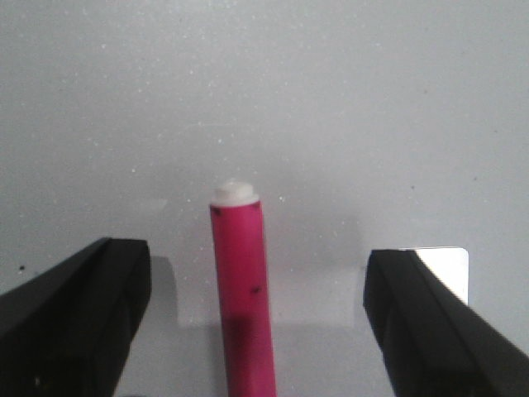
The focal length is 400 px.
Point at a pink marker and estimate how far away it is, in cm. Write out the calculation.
Position in the image: (235, 206)
Edge pixels: (218, 291), (267, 287)
Span in pixels = √((267 - 218)² + (291 - 287)²) = 49 px
True span ≈ 1.5 cm
Depth = focal length × true span / span in pixels = 400 × 1.5 / 49 = 12.2 cm
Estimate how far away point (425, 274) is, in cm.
9.7
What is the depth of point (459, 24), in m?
0.134
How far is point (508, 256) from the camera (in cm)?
14.0
